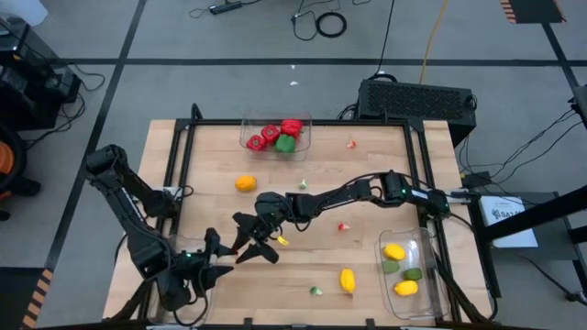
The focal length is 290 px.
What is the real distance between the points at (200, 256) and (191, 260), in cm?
2.7
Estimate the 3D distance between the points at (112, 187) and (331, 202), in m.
0.514
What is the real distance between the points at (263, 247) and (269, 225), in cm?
6.6
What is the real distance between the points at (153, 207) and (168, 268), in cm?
29.2
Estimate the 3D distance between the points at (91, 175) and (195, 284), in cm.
34.5
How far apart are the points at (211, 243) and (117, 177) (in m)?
0.259
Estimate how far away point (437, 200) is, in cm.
88.2
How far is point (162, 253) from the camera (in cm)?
64.0
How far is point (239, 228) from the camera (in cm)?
83.9
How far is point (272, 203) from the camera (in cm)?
75.2
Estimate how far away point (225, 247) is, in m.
0.784
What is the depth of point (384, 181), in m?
0.753
